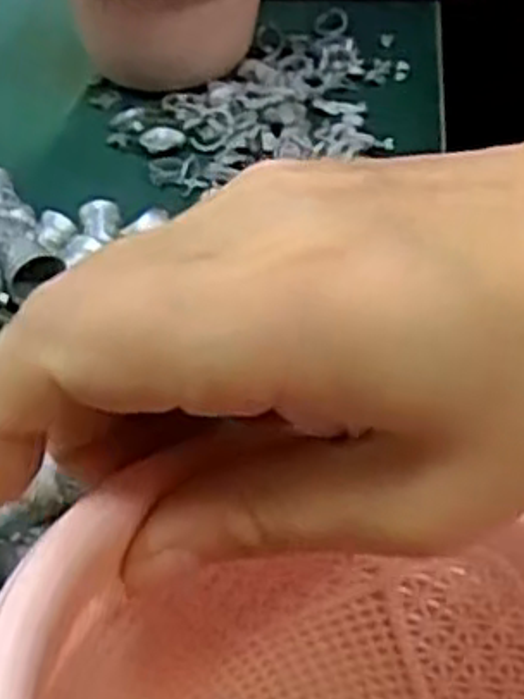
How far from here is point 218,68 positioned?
2.359ft

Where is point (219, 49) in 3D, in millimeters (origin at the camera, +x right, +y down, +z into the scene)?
(-29, -205, 706)

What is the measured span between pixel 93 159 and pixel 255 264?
1.668ft

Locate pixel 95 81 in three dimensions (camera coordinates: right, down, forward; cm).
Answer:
(-11.4, -18.4, 70.7)

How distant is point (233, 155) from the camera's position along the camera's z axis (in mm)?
619

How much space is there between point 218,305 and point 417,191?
45mm

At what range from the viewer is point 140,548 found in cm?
19.1

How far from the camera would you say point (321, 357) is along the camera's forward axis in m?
0.157

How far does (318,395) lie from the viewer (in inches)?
6.26

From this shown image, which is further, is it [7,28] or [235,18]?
[7,28]

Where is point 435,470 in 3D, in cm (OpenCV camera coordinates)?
(2.8, 2.0, 17.2)

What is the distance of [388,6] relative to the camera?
78.9 cm

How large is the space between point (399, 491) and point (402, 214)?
0.046 meters

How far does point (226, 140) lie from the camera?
2.062ft

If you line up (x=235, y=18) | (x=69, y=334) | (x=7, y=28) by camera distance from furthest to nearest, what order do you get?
1. (x=7, y=28)
2. (x=235, y=18)
3. (x=69, y=334)

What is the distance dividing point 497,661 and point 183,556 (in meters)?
0.088

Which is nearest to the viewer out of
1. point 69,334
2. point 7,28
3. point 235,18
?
point 69,334

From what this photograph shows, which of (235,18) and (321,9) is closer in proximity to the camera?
(235,18)

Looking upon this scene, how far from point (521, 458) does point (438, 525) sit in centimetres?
1.8

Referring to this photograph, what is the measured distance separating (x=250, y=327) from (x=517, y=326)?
1.66 inches

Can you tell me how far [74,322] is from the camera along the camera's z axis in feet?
0.528

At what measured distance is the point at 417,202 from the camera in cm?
17.7
